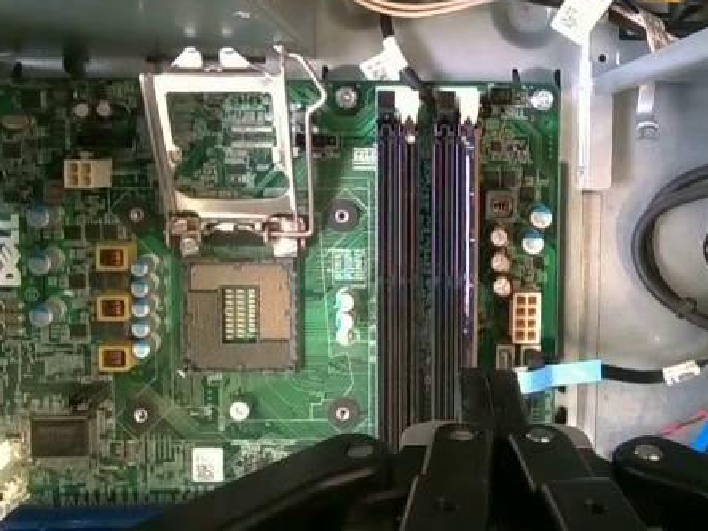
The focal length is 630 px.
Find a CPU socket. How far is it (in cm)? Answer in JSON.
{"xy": [238, 300], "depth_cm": 23.1}
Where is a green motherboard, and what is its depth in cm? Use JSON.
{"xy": [29, 284], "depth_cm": 22.8}
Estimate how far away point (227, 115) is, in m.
0.23
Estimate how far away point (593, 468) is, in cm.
10.6
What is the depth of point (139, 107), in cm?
22.5
